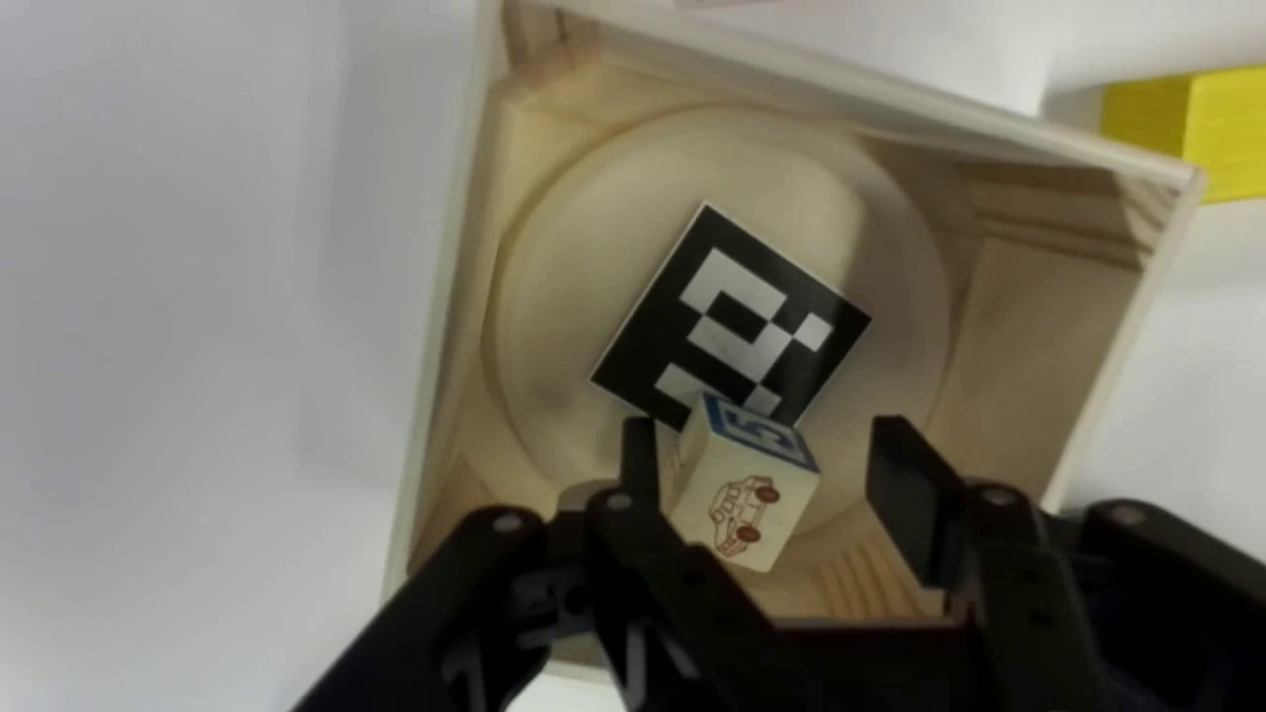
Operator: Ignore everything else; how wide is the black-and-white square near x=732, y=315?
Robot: 2.1 inches
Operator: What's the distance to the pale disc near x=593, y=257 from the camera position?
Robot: 7.0 inches
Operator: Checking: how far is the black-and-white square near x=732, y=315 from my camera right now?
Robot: 7.1 inches
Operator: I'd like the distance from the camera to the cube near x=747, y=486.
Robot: 6.5 inches
